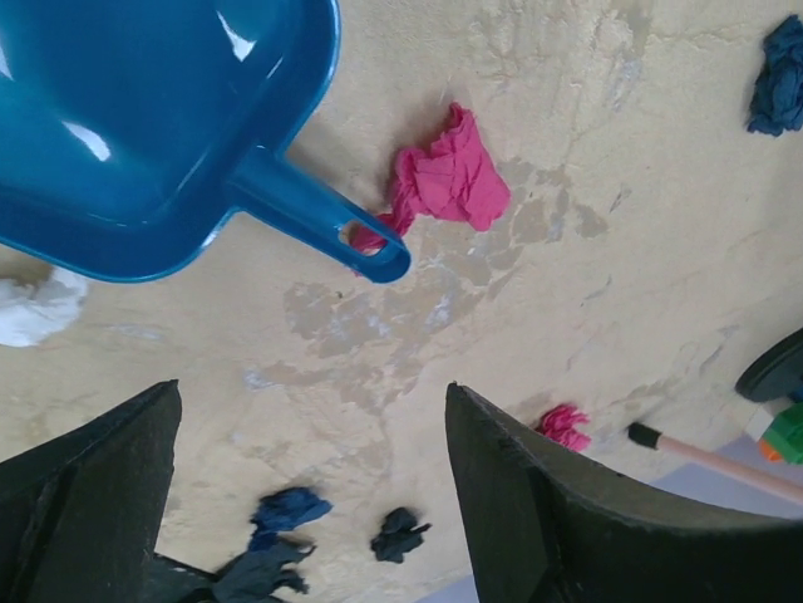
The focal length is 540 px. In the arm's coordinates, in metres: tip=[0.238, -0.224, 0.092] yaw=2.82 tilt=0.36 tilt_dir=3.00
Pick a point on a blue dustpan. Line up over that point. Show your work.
Blue dustpan: pixel (79, 124)
Where the gripper would land: (242, 222)
Error right in the image ~ -0.044 m
Error up in the image ~ 0.046 m
Image right, in the arm's axes = (cos(yaw), sin(yaw)) = (cos(2.82), sin(2.82)) = (-0.949, 0.316)
Image up, in the arm's axes = (-sin(yaw), cos(yaw)) = (-0.316, -0.949)
Move = error right * image right + error up * image up = -0.044 * (-0.949, 0.316) + 0.046 * (-0.316, -0.949) = (0.027, -0.058) m
Target = tip + move = (0.238, -0.224) + (0.027, -0.058) = (0.265, -0.282) m
Length of the move = sqrt(0.027**2 + (-0.058)**2) = 0.064 m
Lined up before the move (within 0.02 m)? 0.064 >= 0.02, so no
